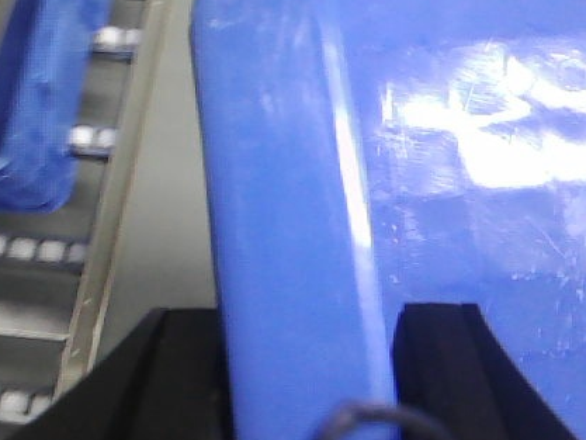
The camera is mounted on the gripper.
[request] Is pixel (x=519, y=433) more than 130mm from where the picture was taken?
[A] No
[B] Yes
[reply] [A]
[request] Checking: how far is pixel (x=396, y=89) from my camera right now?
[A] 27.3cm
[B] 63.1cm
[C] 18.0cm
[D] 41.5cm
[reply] [A]
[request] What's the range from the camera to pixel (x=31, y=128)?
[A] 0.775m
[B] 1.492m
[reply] [A]
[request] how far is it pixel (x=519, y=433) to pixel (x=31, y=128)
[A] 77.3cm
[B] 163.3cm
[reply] [A]
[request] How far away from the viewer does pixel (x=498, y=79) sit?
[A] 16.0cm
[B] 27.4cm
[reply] [B]
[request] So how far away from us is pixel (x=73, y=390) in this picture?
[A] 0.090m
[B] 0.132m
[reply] [A]
